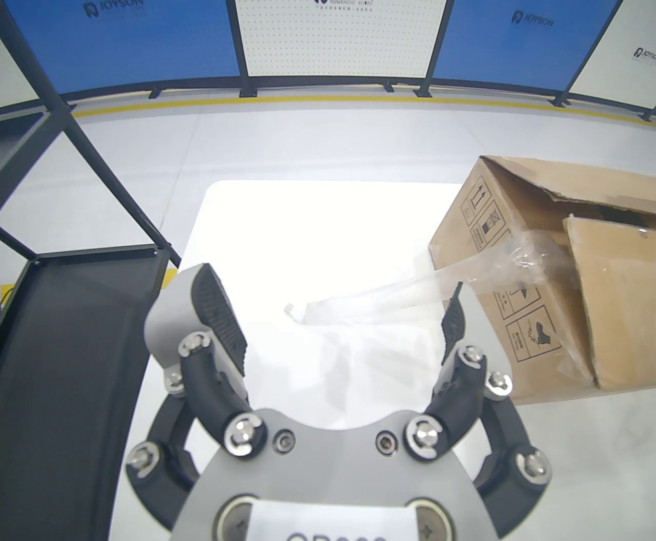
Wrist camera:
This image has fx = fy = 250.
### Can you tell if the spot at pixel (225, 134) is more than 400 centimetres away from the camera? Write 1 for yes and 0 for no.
0

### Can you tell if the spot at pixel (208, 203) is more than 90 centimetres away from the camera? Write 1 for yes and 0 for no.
0

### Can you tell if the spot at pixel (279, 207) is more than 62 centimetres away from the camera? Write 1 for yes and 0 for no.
0

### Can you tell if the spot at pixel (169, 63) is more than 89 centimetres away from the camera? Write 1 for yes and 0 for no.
1

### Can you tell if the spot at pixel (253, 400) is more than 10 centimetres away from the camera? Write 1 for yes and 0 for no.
1

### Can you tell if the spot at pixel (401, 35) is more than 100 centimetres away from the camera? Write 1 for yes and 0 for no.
1

